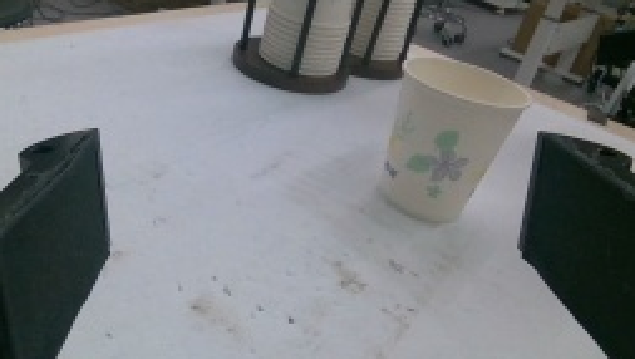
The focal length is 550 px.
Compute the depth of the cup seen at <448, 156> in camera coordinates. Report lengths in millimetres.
305 millimetres

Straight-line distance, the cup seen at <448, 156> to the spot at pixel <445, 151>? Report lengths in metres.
0.003 metres

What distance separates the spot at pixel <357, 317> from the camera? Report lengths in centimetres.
24.6 centimetres

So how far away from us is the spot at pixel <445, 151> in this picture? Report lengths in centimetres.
30.4 centimetres

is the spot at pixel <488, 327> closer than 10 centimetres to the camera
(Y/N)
N

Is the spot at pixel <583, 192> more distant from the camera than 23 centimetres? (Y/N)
N

